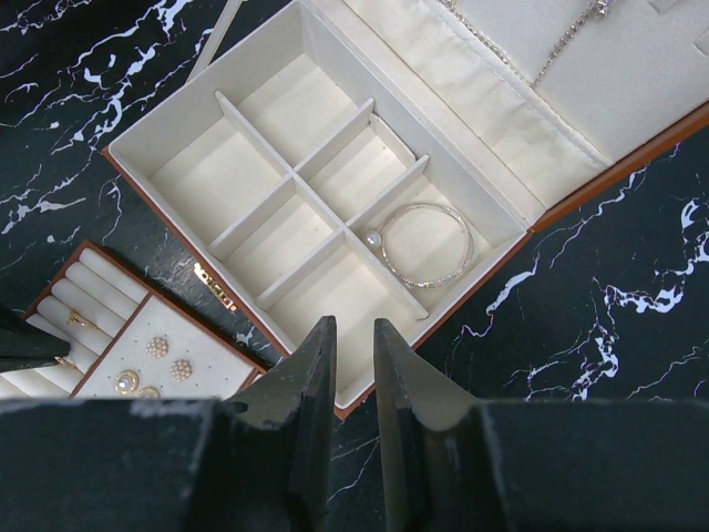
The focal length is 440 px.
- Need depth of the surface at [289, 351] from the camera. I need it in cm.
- 26.3 cm
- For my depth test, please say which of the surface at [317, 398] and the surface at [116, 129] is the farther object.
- the surface at [116, 129]
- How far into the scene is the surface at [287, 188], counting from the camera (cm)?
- 31.2 cm
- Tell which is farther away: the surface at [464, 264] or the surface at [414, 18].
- the surface at [464, 264]
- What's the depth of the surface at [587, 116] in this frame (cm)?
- 23.0 cm
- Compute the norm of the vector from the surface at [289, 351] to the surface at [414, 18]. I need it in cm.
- 21.8 cm
